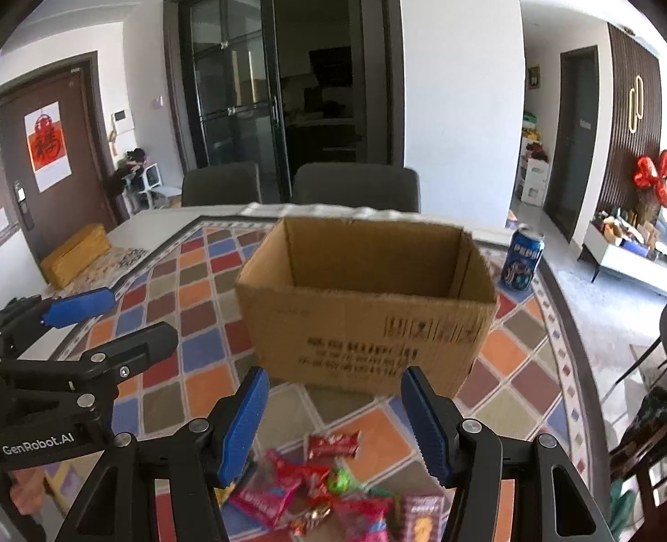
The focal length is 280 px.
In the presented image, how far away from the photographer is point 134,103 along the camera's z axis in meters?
1.508

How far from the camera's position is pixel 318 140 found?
3.201 meters

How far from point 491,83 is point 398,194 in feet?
3.030

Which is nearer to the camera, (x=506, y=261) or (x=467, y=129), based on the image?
(x=506, y=261)

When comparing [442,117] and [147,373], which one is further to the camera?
[442,117]

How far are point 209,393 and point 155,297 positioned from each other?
289 mm

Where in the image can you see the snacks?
(331, 496)

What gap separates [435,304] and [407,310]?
0.022m

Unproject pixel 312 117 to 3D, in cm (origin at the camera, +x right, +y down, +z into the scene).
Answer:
(-27.3, -203.3, 326.1)

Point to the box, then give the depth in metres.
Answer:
[367, 311], 0.214 metres

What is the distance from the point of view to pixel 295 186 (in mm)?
806

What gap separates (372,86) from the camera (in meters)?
1.312

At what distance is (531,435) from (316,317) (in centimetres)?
28.5

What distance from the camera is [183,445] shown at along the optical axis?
0.061 metres

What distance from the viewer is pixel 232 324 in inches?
15.96

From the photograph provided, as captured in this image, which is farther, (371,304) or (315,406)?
(315,406)

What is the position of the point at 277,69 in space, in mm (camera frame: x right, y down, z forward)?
(-324, -1200, 1308)

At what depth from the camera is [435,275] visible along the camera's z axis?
34.6 centimetres

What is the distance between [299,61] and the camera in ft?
9.302
